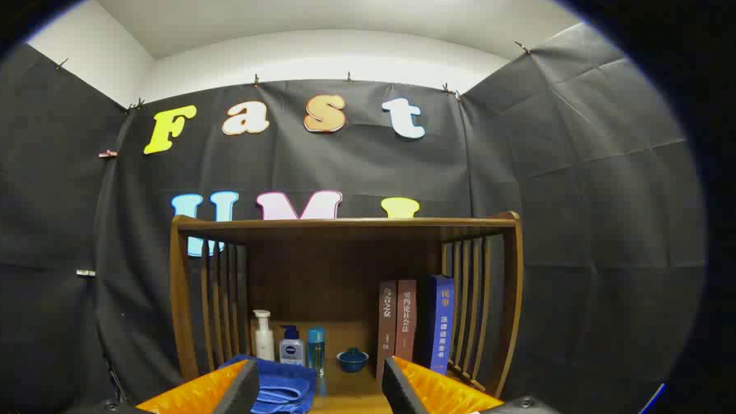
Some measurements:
> For this image, is the camera closer to the point at 539,203 or not, when compared with the white pump bottle @ 264,337?
A. No
B. Yes
A.
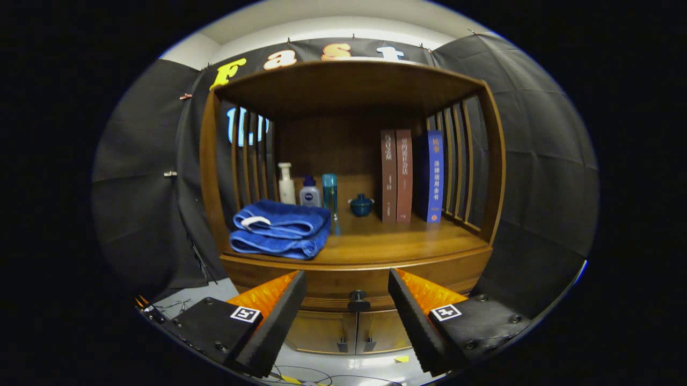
> For this image, is the camera closer to the point at 366,153 or not, when compared with the point at 376,296?
A. Yes
B. No
B.
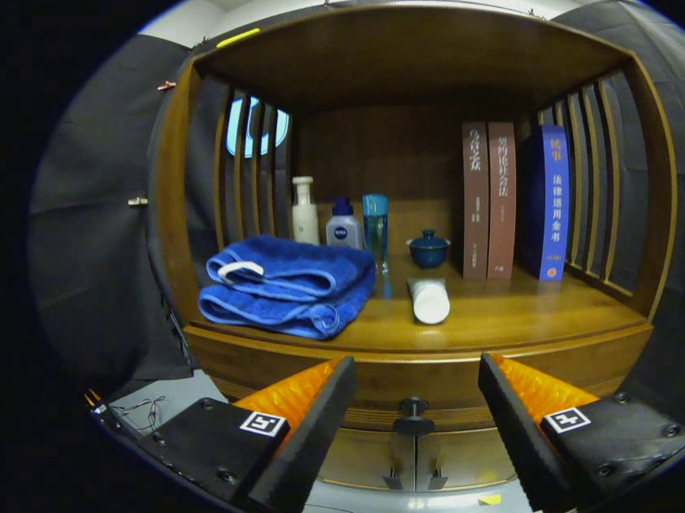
> For this image, is the camera closer to the folded blue towel @ 288,285 or not, when compared with the point at 309,194?
A. Yes
B. No
A.
